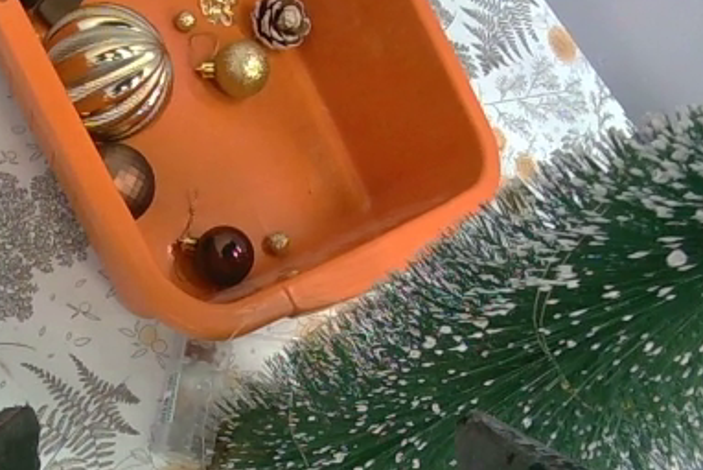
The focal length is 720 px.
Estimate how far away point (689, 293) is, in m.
0.152
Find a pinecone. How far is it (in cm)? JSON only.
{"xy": [278, 13], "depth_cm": 50.4}
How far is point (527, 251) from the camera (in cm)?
17.9
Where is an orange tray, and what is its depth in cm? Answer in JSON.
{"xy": [365, 152], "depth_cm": 52.9}
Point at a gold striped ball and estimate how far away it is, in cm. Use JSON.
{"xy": [111, 59], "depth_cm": 38.7}
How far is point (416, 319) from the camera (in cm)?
21.4
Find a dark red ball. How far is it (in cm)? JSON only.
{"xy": [225, 253], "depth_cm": 43.6}
